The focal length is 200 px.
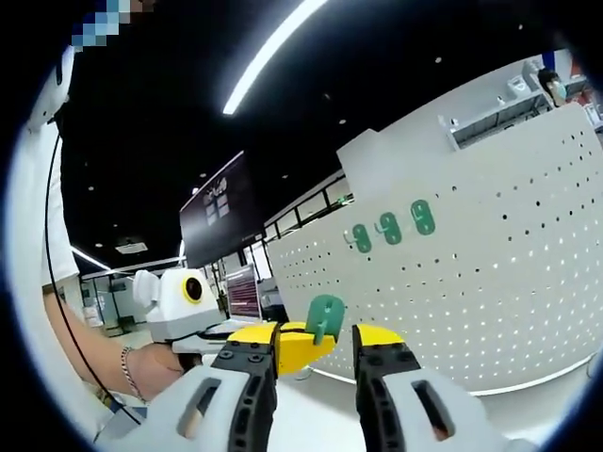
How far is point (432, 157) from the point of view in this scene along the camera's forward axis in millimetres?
2137

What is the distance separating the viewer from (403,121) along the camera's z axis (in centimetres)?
232.4

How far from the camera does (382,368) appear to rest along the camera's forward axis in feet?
0.206

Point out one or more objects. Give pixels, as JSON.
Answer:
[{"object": "white short sleeve", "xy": [60, 247]}, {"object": "beaded bracelet", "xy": [126, 372]}]

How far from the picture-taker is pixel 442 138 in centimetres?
198.2

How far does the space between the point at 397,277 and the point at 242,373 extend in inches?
9.98

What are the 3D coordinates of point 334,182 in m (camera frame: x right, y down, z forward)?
(0.440, -0.989, 3.879)

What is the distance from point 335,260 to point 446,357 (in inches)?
10.02

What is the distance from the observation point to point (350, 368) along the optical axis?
0.355 metres

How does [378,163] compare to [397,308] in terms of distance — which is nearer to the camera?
[397,308]

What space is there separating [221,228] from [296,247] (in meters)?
0.478

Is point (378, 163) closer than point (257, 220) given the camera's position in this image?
No

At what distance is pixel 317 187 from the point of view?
417.4 centimetres

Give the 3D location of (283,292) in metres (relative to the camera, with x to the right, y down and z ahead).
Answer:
(-0.077, 0.157, 0.495)

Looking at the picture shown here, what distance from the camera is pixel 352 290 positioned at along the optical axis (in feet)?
1.070

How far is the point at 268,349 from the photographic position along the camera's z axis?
2.96 inches

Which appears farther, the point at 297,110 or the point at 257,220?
the point at 297,110

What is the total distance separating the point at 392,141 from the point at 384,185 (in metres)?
0.671
